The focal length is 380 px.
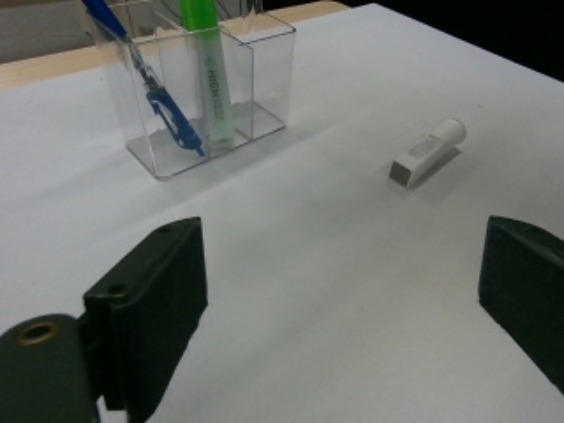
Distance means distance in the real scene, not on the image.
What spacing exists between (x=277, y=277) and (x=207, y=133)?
4.87 inches

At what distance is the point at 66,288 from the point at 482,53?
21.91 inches

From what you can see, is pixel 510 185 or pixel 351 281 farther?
pixel 510 185

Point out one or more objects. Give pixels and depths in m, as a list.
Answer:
- white stick (429, 152): 0.300 m
- holder (267, 80): 0.296 m

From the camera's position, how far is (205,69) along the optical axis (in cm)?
25.3

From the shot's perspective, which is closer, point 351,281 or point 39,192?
point 351,281

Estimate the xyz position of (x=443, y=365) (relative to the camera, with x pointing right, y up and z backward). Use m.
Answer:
(0.087, -0.083, -0.199)

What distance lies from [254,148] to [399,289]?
0.17 metres

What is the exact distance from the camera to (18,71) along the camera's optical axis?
16.83 inches

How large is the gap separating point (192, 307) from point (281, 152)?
0.804 ft

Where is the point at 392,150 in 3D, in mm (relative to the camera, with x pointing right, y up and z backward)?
(98, 54, -333)

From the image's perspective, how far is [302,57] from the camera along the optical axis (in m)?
0.45

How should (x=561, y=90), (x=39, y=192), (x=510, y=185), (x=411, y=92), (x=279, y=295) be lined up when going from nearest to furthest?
(x=279, y=295)
(x=39, y=192)
(x=510, y=185)
(x=411, y=92)
(x=561, y=90)

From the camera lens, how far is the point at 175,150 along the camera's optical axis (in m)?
0.28

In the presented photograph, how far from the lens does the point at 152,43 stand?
0.22m

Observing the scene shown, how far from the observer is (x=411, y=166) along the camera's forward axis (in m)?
0.29

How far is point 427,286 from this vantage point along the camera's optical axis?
0.769 feet

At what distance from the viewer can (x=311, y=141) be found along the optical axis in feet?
1.10
